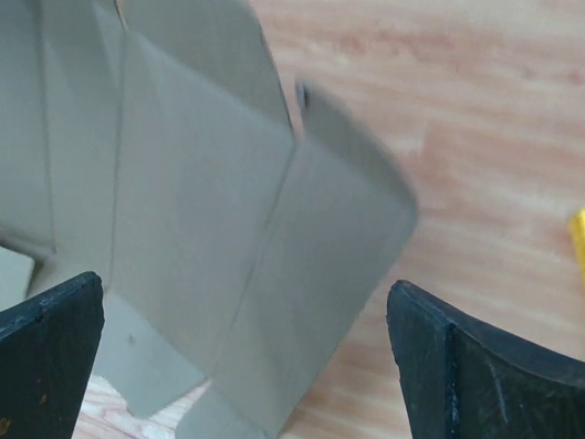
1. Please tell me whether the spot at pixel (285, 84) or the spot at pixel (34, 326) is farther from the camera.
the spot at pixel (285, 84)
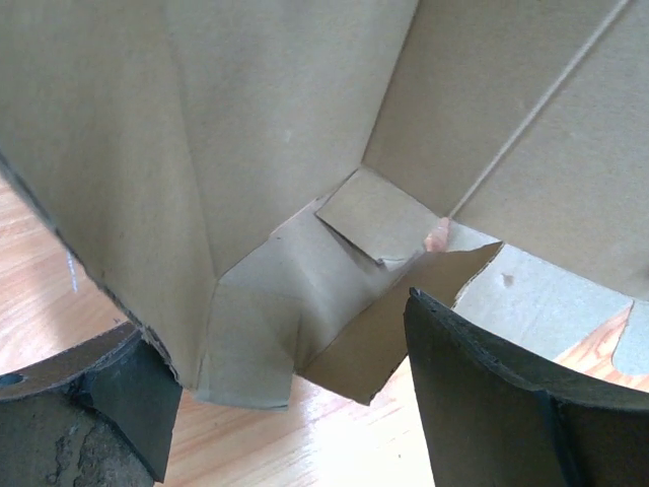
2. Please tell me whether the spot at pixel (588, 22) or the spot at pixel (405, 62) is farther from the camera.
the spot at pixel (405, 62)
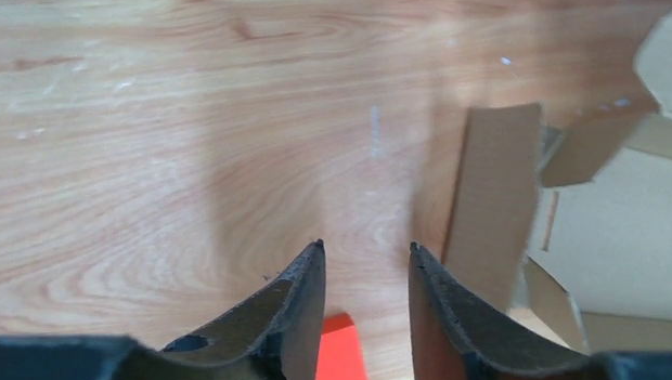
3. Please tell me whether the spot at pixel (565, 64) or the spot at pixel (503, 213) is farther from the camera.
the spot at pixel (565, 64)
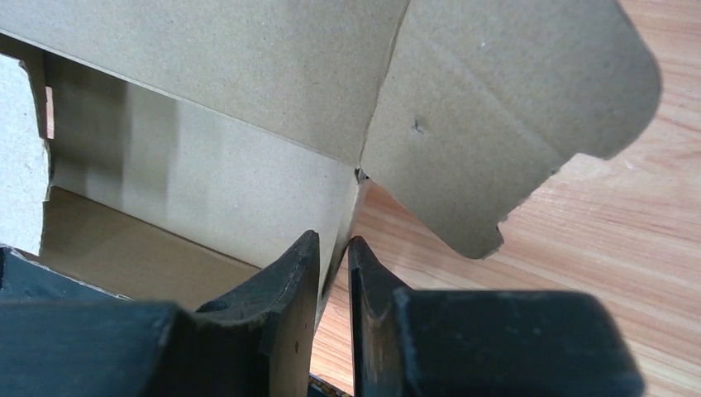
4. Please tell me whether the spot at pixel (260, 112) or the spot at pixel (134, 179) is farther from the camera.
the spot at pixel (134, 179)
